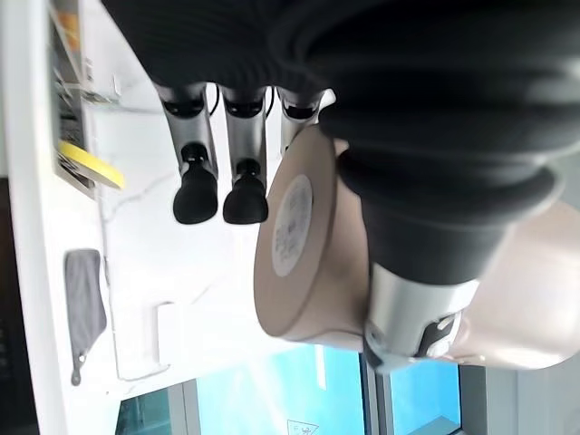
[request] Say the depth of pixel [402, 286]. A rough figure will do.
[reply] About 75 mm from the camera.
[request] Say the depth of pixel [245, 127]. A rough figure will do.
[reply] About 122 mm from the camera.
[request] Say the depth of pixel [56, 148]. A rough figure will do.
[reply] About 551 mm from the camera.
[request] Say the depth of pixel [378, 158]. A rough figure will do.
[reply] About 60 mm from the camera.
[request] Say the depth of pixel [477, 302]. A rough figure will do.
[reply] About 109 mm from the camera.
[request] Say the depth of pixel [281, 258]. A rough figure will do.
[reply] About 121 mm from the camera.
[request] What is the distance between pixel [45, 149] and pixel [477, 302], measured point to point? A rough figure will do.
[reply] Roughly 668 mm in a straight line.
